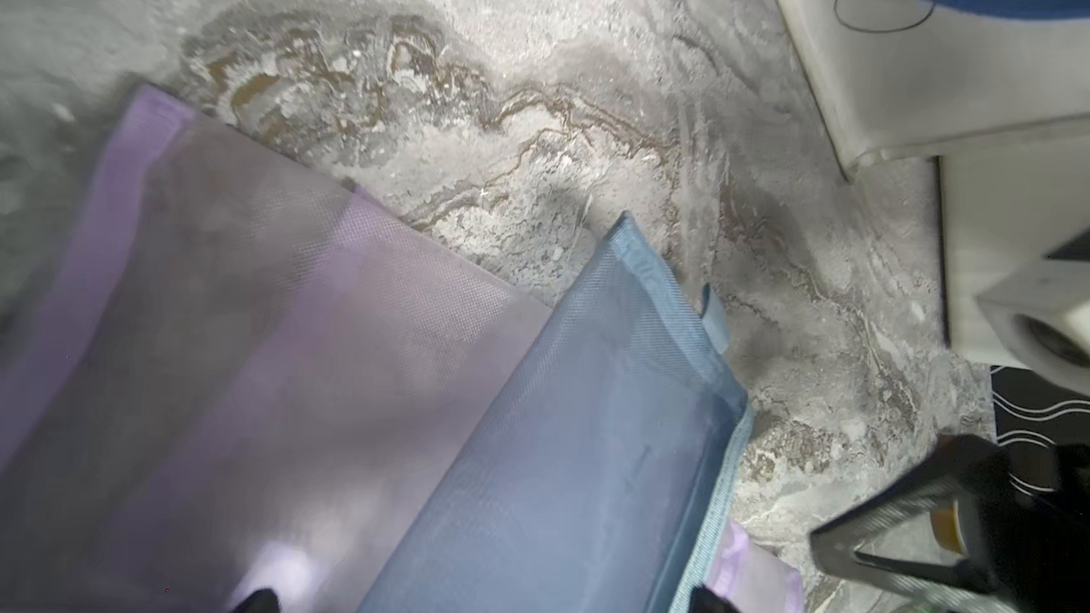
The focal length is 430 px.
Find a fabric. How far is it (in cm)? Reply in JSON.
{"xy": [209, 433], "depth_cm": 11.1}
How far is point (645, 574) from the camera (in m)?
0.190
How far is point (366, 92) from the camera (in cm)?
12.4
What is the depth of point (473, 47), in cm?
14.0
